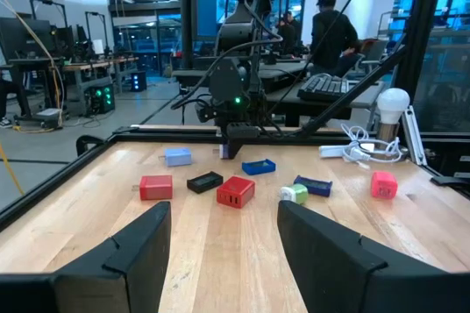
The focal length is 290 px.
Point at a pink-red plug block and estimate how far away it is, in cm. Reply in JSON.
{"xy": [384, 182], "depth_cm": 46.9}
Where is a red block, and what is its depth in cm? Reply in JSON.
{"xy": [236, 191], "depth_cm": 46.1}
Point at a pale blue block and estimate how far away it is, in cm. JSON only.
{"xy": [178, 154], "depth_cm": 63.1}
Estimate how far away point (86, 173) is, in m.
0.608
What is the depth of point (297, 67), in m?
1.296
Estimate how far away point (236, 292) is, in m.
0.305
